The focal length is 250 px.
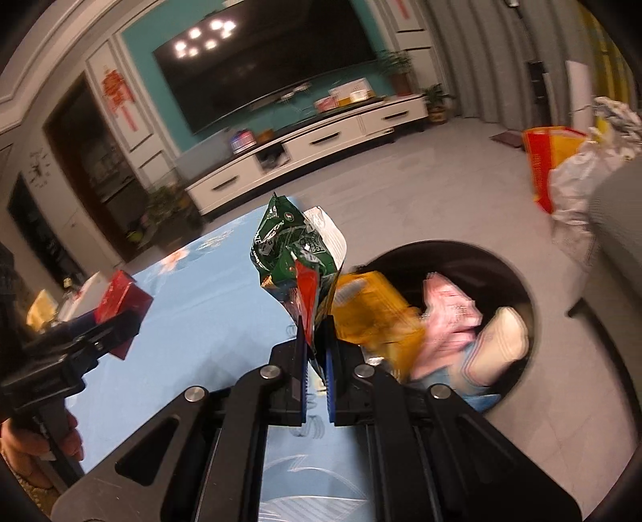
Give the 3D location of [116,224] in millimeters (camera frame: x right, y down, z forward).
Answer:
(-2522, -459, 2321)

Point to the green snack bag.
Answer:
(297, 253)

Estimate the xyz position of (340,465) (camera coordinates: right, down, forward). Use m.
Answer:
(0.019, 0.166, 0.149)

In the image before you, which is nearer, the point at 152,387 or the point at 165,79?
the point at 152,387

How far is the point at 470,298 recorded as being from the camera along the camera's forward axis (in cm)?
28.2

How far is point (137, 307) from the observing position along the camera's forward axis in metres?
0.145

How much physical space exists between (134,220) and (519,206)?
13.354 feet

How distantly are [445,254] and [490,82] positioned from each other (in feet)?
7.174

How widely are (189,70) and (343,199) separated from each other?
165.2 cm

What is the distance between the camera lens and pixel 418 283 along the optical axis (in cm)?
31.4

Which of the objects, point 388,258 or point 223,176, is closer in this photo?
point 388,258

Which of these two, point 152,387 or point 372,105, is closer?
point 152,387

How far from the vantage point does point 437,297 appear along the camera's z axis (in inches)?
10.84

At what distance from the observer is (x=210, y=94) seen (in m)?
1.507

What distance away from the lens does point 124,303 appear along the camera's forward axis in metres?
0.139

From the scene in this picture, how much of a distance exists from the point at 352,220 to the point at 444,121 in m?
1.637

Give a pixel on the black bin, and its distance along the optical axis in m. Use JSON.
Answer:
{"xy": [518, 281], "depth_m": 0.194}

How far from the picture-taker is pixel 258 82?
1536 millimetres

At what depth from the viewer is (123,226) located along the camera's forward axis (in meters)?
2.530
